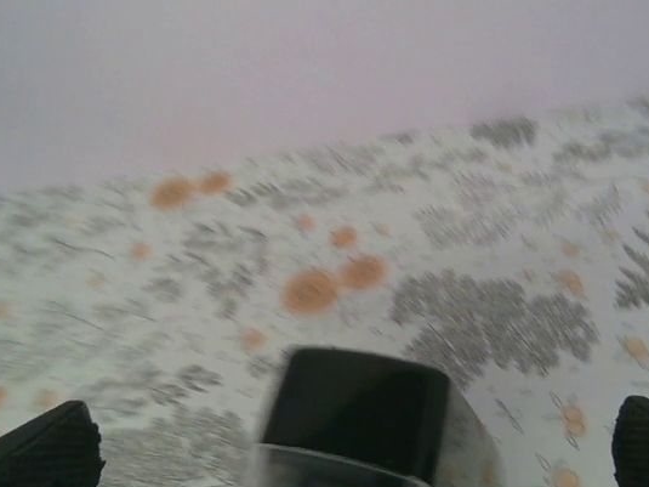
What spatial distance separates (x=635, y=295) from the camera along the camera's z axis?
32.5 centimetres

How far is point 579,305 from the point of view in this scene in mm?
327

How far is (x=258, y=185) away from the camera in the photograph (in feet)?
1.52

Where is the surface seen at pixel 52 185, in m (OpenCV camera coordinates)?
(-0.260, -0.056, 0.511)

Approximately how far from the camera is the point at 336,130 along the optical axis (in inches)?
18.42

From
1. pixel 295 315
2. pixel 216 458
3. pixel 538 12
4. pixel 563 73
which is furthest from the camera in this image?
pixel 563 73

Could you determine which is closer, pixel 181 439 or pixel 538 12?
pixel 181 439

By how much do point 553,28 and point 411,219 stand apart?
7.31 inches

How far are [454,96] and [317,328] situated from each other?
0.768 ft

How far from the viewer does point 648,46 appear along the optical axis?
408mm

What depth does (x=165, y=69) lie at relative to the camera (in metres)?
0.42

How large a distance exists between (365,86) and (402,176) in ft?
0.27

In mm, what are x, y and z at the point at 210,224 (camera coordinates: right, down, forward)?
(-95, -16, 441)

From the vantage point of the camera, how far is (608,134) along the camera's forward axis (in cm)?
42.4

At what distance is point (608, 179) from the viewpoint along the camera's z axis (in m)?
0.39

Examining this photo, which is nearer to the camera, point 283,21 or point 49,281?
point 283,21

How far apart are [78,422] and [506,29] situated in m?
0.41

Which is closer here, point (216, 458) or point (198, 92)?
point (216, 458)

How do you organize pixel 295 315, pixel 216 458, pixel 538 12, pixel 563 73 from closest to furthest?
pixel 216 458
pixel 295 315
pixel 538 12
pixel 563 73

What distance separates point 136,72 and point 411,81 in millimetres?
224

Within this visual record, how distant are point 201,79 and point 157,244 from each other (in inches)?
5.50

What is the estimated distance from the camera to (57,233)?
0.47 metres

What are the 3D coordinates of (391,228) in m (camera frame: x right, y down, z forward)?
(0.052, -0.011, 0.400)
